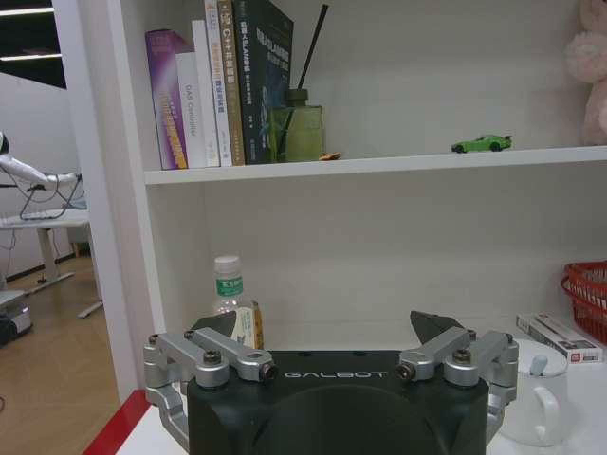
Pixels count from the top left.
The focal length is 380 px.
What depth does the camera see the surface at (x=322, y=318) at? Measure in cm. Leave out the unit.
81.0
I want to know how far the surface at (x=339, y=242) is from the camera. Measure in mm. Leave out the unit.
775
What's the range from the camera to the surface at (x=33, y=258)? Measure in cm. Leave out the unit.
420.2
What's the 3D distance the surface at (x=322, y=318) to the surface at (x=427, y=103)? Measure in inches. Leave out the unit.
19.1
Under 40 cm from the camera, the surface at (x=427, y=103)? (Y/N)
N.
